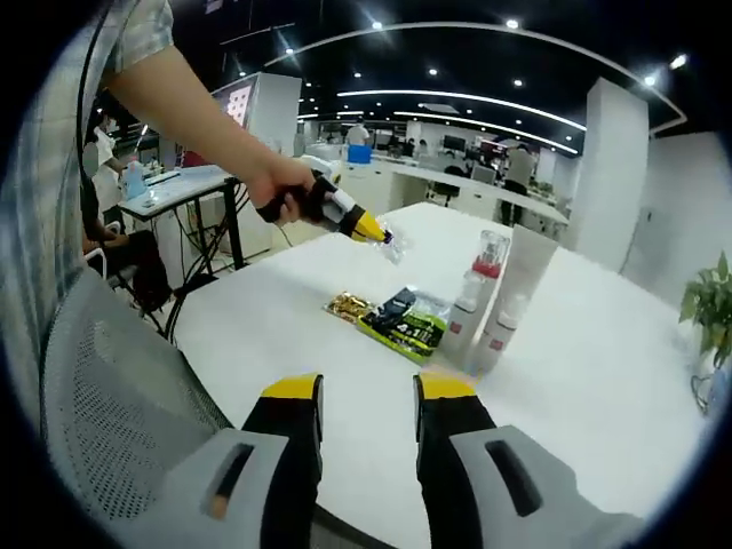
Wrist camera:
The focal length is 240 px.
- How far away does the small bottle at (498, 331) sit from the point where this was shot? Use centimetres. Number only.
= 25.3
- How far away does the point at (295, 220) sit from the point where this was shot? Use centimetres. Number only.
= 33.8
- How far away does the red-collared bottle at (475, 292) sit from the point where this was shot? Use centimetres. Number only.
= 26.2
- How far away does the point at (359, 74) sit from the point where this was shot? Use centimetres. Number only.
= 383.9
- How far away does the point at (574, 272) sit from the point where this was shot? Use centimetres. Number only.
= 60.9
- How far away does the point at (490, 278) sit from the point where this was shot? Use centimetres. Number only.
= 26.8
